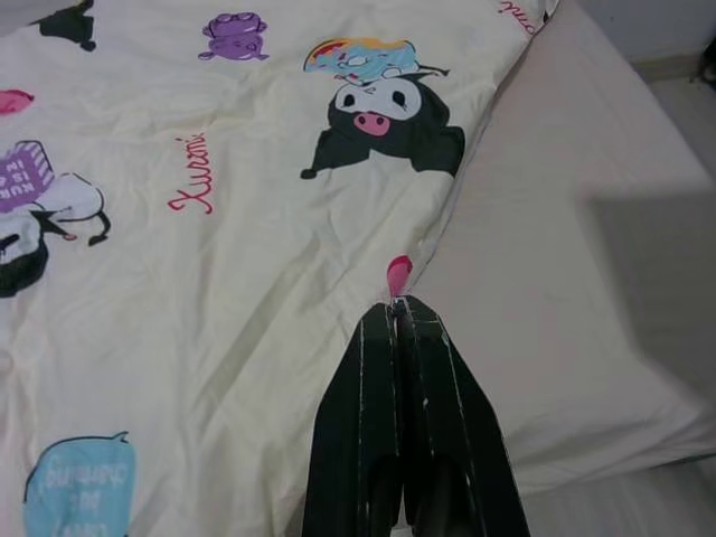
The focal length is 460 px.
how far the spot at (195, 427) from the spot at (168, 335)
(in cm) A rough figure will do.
about 8 centimeters
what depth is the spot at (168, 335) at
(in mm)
about 376 millimeters
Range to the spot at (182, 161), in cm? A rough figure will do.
about 49 centimeters
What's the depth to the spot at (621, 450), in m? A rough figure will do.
about 0.42 meters
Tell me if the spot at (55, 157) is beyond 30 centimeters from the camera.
yep
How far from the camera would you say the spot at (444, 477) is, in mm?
about 67 millimeters
